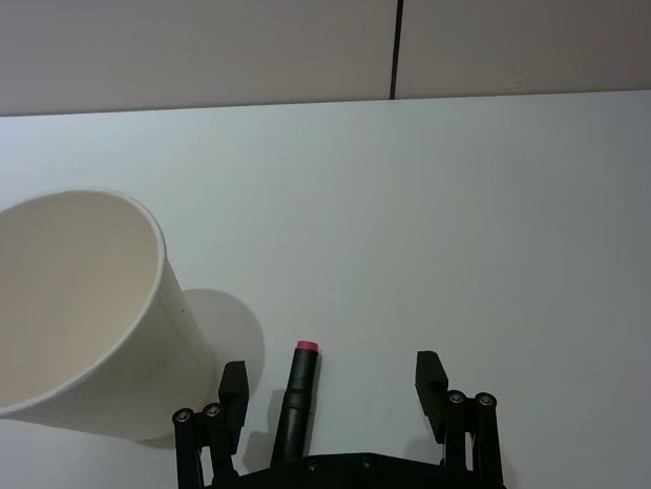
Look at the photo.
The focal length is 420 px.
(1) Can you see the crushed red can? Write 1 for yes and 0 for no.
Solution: 0
